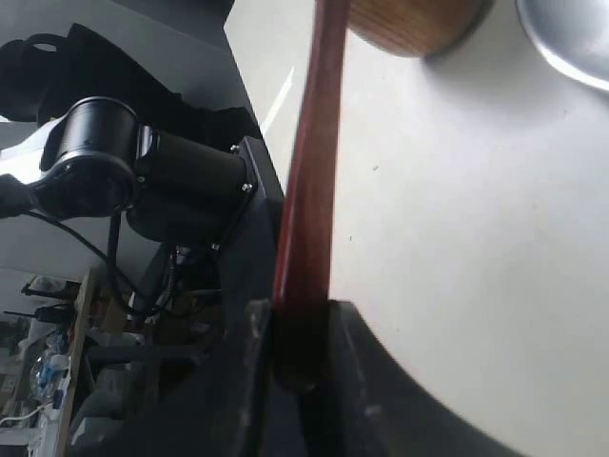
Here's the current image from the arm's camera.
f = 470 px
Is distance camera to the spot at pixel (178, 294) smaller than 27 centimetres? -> no
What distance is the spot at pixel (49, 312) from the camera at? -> approximately 211.4 centimetres
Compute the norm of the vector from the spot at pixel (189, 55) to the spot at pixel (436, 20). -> approximately 156.0 centimetres
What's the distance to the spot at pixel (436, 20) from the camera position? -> approximately 23.8 centimetres
